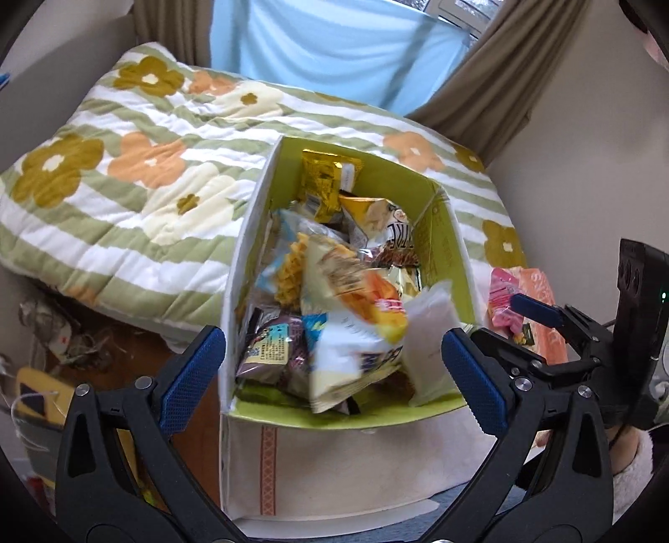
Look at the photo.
Tell me the distance from the viewpoint to the surface at (240, 412). Answer in meters.
=> 0.158
What depth would a depth sensor at the camera report for the surface at (432, 432) in meters?
=> 0.281
Distance from camera to the surface at (177, 295): does it exceed 0.9 metres? (yes/no)
=> no
What's the camera's distance to the surface at (319, 164) in meters?
=> 0.321
